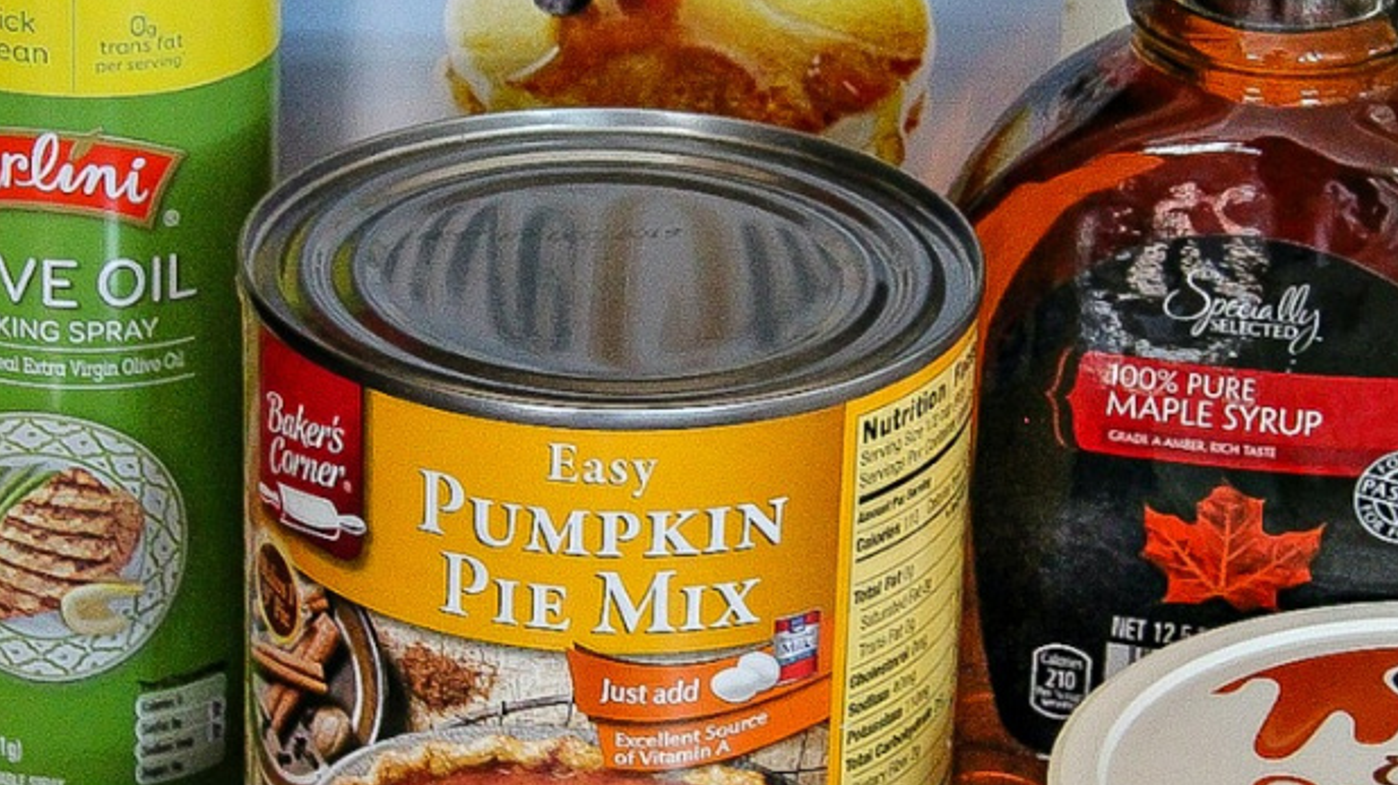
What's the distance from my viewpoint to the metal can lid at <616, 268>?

0.684 m or so.

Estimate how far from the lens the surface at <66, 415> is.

0.718 m or so.

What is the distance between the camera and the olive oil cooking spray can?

0.702 m from the camera.

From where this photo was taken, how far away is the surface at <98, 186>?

I'd say 0.704 m.

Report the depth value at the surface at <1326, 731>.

The depth is 0.682 m.

